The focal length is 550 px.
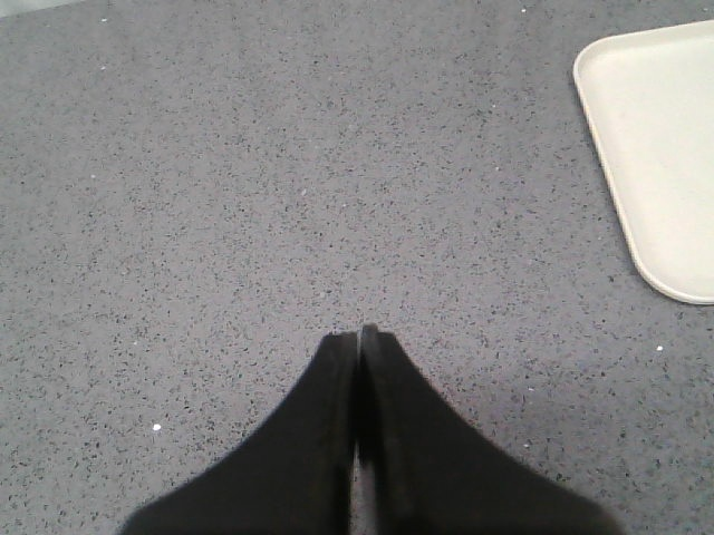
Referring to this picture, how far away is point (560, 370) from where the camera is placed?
12.42 inches

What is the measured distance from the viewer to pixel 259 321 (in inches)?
14.49

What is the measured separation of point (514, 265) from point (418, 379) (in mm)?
272

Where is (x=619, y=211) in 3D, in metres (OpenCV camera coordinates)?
(0.164, -0.020, 0.346)

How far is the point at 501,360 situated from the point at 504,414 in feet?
0.101

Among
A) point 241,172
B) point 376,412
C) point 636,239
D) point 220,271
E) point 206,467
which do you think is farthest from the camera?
point 241,172

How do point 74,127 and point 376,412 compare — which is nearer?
point 376,412

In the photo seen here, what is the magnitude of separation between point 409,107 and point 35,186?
0.327m

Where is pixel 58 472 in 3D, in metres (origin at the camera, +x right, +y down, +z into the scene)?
(-0.186, 0.143, 0.343)

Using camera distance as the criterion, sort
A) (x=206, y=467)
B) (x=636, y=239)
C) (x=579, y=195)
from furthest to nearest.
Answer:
(x=579, y=195)
(x=636, y=239)
(x=206, y=467)

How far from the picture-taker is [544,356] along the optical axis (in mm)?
321

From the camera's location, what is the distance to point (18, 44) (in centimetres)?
59.0

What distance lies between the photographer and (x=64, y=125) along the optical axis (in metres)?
0.508

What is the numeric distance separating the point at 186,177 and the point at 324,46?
0.172 m

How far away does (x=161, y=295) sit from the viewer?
393 mm

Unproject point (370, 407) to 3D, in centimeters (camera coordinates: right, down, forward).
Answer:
(0.2, 2.9, 9.7)

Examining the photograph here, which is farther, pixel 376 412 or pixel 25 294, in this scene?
pixel 25 294

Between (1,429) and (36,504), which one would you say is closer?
(36,504)

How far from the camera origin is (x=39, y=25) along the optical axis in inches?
23.60

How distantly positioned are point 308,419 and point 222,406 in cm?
28.3

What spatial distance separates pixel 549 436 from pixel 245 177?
283mm

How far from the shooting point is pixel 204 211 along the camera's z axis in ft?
1.393

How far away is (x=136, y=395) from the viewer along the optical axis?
1.178 ft
